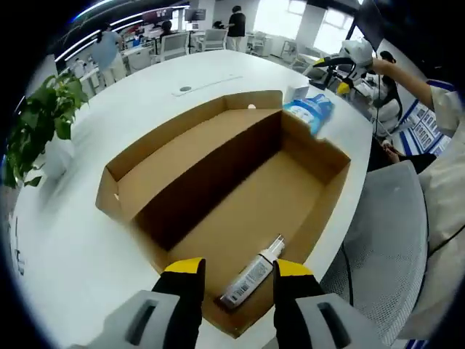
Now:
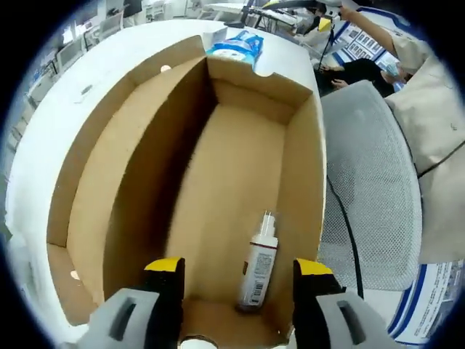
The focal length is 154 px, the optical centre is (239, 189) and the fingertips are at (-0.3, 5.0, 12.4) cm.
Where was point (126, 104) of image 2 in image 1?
[214, 119]
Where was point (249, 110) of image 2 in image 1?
[301, 164]
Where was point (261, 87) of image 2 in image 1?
[315, 148]
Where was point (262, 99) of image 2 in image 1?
[314, 158]
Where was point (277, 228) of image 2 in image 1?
[282, 253]
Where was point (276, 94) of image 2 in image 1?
[324, 157]
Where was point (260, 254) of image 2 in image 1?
[259, 263]
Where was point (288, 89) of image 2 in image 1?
[333, 155]
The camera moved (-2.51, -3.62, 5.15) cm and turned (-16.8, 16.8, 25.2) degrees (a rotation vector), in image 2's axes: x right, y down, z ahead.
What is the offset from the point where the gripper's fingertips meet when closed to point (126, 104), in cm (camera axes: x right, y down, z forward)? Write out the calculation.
Same point in image 1: (214, 119)
Lens distortion: too large to triangulate
Depth by eye ≈ 15.6 cm
Right of the camera ≈ -17.0 cm
Down from the camera ≈ -12.9 cm
Offset = (right, down, depth) - fingertips = (-17.0, -12.9, 15.6) - (-0.3, 5.0, 12.4) = (-16.7, -17.9, 3.2) cm
Is that point where the fingertips would close? no
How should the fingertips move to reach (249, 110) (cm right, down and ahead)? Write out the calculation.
Same point in image 1: (301, 164)
Lens distortion: too large to triangulate
Depth by eye ≈ 22.5 cm
Right of the camera ≈ 1.6 cm
Down from the camera ≈ -12.9 cm
Offset = (right, down, depth) - fingertips = (1.6, -12.9, 22.5) - (-0.3, 5.0, 12.4) = (1.9, -17.9, 10.1) cm
Is that point where the fingertips would close? no
